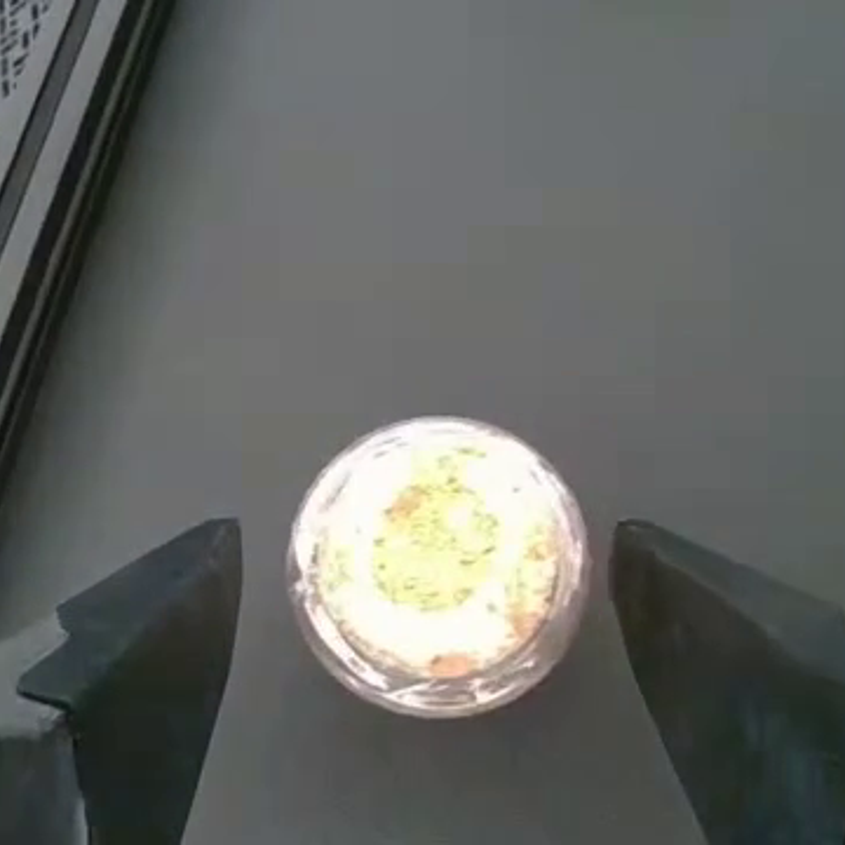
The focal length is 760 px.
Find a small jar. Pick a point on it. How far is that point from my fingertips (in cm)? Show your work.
Where the fingertips would meet: at (431, 563), depth ≈ 11.0 cm
Small jar: at (440, 543), depth ≈ 9.6 cm
Ahead = object depth − fingertip depth = 9.6 − 11.0 = -1.4 cm
Right of the fingertips ≈ 0.0 cm
Down from the fingertips ≈ -0.5 cm
Total distance = √(ahead² + right² + down²) = √((-1.4)² + 0.0² + (-0.5)²) = 1.5 cm
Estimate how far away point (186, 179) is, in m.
0.176
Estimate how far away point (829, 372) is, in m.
0.146
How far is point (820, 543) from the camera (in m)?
0.137
